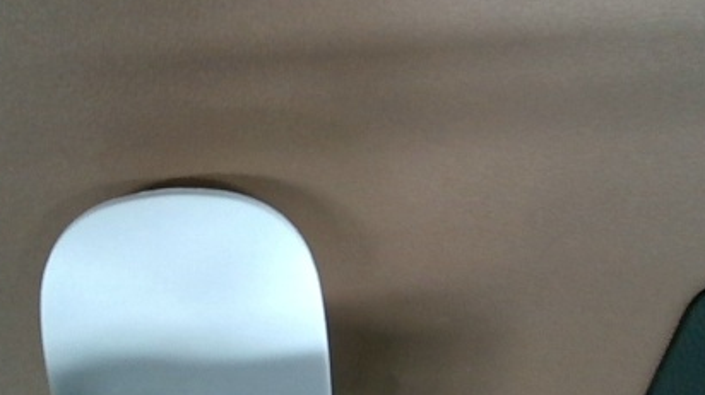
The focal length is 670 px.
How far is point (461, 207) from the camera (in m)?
0.14
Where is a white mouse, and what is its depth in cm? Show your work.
Location: (185, 341)
Edges: (53, 393), (329, 366)
Size in pixels = √((329 − 53)² + (393 − 366)²) = 277 px
Actual size ≈ 5.9 cm
Depth = focal length × actual size ÷ size in pixels = 670 × 5.9 ÷ 277 = 14.3 cm
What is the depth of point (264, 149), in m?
0.13
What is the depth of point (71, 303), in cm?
13.4
